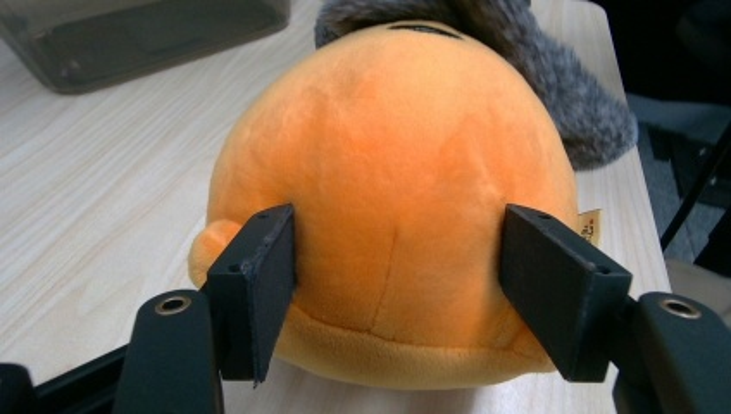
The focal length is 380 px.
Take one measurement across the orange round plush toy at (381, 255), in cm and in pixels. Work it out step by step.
Actual size ≈ 9.2 cm
Edges: (358, 383), (422, 32)
Apparent size = sqrt((422 - 358)^2 + (383 - 32)^2) = 357 px
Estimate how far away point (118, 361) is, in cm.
6.0
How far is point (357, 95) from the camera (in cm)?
8.9
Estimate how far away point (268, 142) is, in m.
0.09
